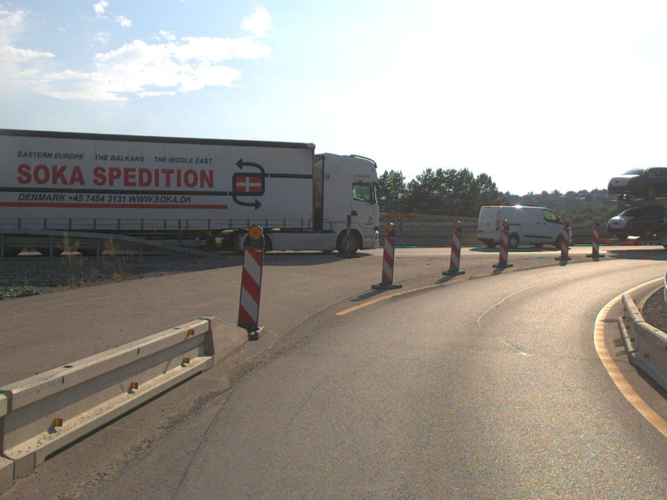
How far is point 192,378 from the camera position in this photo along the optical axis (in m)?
8.06

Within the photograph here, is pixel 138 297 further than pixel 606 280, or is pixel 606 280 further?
pixel 606 280

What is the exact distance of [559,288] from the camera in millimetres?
19945

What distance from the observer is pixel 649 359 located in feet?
31.3

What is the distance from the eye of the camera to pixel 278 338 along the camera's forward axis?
11.1 metres

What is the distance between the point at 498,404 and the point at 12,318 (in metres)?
7.94

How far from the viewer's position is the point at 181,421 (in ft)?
21.4

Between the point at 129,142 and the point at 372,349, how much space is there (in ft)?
64.5

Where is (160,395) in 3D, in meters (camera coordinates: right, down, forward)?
(-1.52, 1.22, 7.14)

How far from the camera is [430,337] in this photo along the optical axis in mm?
11600

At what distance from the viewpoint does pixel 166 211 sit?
28.6 meters

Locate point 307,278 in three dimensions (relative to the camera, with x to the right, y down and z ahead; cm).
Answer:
(-68, 70, 2084)

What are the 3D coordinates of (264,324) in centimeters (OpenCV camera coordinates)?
(-106, 109, 1239)

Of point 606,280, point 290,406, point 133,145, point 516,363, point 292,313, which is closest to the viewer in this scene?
point 290,406

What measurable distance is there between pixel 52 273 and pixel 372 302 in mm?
10431

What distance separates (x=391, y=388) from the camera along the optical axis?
800 centimetres

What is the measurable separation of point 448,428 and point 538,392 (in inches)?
77.0

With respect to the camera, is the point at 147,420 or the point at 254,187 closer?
the point at 147,420

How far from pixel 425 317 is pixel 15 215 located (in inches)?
700

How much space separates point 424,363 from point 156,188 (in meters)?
20.5

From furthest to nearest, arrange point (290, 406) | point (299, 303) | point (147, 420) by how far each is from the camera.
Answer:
point (299, 303)
point (290, 406)
point (147, 420)

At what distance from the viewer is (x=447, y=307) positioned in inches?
611

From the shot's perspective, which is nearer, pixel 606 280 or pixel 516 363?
pixel 516 363
